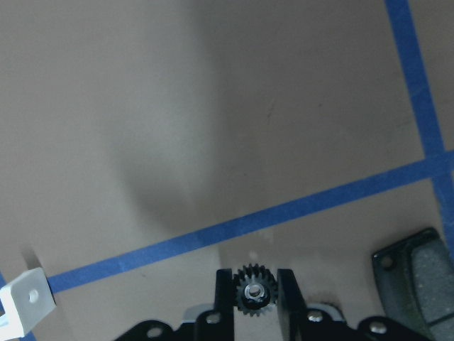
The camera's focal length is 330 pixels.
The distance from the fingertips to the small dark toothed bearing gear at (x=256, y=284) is 0.6 in.
